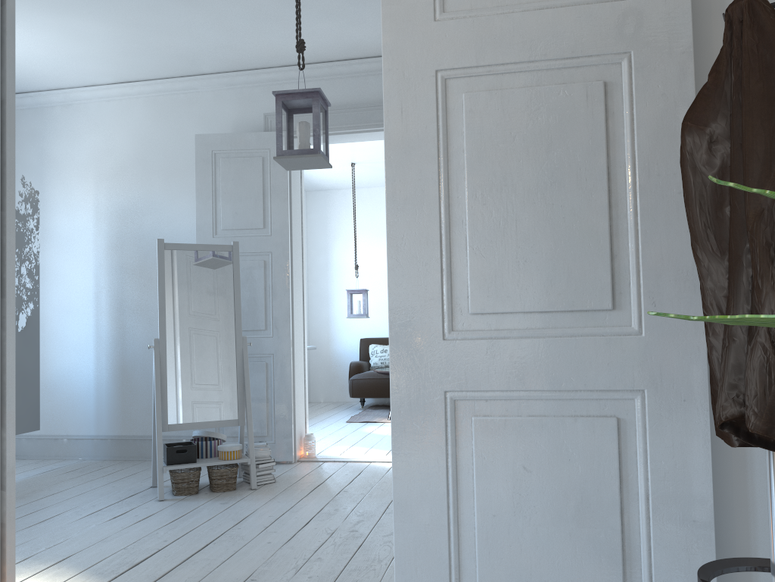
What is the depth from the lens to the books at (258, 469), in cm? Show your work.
Edges: (241, 468), (275, 464)
Physical size across the view ≈ 21.0 cm
Size in the image = sqrt((275 - 241)^2 + (468 - 464)^2) = 34 px
Focal length ≈ 670 px
Distance = focal length * physical size / size in the image = 670 * 21.0 / 34 = 413.8 cm
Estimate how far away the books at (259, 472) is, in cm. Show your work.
Edges: (239, 471), (275, 471)
Physical size across the view ≈ 21.9 cm
Size in the image = 275 - 239 = 36 px
Distance = focal length * physical size / size in the image = 670 * 21.9 / 36 = 407.6 cm
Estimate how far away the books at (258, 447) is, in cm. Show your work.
Edges: (244, 449), (268, 445)
Physical size across the view ≈ 15.1 cm
Size in the image = sqrt((268 - 244)^2 + (449 - 445)^2) = 24 px
Distance = focal length * physical size / size in the image = 670 * 15.1 / 24 = 421.5 cm
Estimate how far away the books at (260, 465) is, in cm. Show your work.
Edges: (241, 467), (275, 463)
Physical size across the view ≈ 21.4 cm
Size in the image = sqrt((275 - 241)^2 + (467 - 463)^2) = 34 px
Distance = focal length * physical size / size in the image = 670 * 21.4 / 34 = 421.7 cm
